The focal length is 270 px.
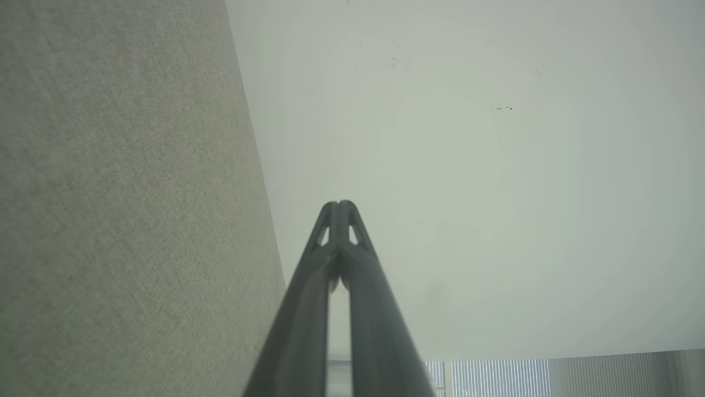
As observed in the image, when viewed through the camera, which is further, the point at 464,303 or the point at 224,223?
the point at 464,303

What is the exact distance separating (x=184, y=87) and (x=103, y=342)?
0.19 m

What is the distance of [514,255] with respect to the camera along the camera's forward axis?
85.4 centimetres

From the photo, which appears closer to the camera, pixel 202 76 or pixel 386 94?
pixel 202 76

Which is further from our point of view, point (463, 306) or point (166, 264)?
point (463, 306)

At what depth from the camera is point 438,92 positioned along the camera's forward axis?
0.59 meters

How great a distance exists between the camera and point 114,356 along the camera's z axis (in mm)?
157

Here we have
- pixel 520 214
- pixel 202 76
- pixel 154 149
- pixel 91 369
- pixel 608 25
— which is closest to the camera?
pixel 91 369

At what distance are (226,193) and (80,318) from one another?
0.583ft

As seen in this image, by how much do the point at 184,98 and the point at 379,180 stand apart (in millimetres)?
535

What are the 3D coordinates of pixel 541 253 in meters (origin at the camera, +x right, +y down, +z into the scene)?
(0.594, 0.206, 0.828)

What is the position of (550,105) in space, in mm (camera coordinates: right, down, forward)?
(457, -190, 607)

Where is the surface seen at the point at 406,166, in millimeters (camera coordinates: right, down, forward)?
(143, -56, 693)

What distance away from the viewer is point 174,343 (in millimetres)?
210

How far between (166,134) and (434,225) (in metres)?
0.73

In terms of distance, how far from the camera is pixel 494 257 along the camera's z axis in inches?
34.26

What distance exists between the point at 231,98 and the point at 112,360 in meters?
0.28

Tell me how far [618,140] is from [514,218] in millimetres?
318

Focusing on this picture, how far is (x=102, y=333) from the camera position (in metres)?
0.15

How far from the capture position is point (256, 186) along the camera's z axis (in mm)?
422

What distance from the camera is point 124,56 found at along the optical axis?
163mm

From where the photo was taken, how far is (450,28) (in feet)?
1.73

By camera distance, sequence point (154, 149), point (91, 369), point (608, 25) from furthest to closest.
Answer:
1. point (608, 25)
2. point (154, 149)
3. point (91, 369)
